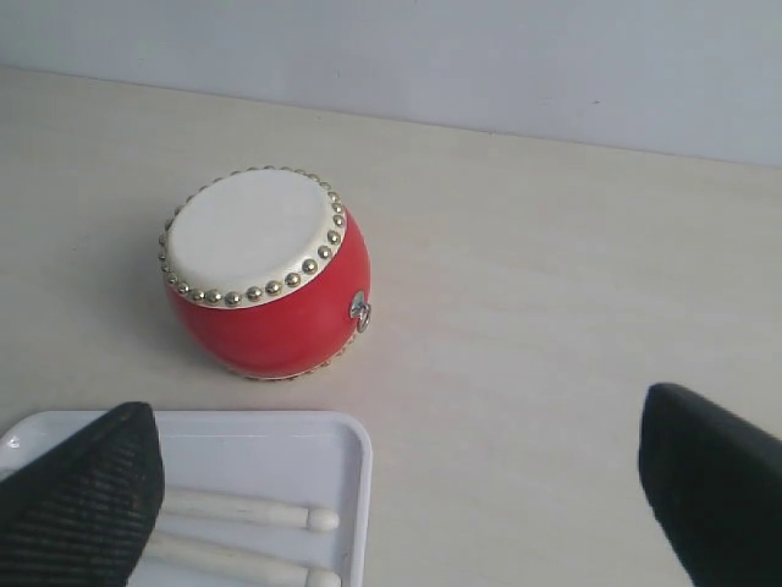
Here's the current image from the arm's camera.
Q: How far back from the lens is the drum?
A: 36.8 cm
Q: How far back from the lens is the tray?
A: 39.4 cm
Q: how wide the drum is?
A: 13.1 cm
